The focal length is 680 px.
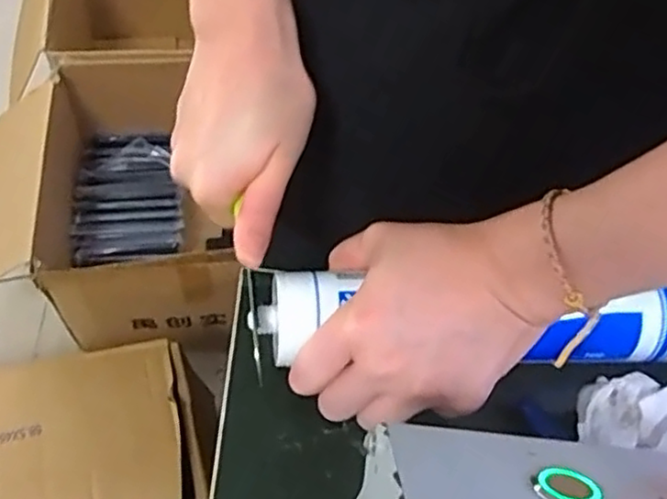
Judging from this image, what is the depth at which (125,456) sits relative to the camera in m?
0.760

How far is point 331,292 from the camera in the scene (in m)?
0.338

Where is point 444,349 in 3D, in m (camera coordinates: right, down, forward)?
(0.049, 0.045, 0.307)

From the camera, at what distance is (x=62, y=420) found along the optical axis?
2.548 feet

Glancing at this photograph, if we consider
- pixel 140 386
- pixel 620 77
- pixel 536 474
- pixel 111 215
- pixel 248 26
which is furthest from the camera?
pixel 111 215

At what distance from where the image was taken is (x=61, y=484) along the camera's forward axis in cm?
72.8

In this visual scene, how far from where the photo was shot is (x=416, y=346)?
1.000 feet

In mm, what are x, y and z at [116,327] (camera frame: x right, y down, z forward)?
(-349, 126, 1058)

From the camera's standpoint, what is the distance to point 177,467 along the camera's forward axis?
75.5 centimetres

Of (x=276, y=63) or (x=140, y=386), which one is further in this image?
(x=140, y=386)

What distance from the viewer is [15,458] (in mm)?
739

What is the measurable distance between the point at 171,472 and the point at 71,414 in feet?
0.480

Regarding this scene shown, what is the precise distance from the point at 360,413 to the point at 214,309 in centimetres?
71.8

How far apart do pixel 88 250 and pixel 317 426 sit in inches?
37.45

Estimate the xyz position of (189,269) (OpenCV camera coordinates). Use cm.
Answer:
(-20.5, 2.8, 95.3)

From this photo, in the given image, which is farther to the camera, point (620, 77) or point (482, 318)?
point (482, 318)

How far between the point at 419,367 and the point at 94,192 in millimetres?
1067

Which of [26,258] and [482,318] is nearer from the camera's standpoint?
[482,318]

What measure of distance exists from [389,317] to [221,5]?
16.9cm

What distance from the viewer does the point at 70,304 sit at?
3.188 ft

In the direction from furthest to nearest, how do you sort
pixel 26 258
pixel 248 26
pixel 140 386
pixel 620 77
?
pixel 26 258 → pixel 140 386 → pixel 248 26 → pixel 620 77

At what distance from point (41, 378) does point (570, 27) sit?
73.8 cm

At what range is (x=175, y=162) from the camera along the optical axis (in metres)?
0.360
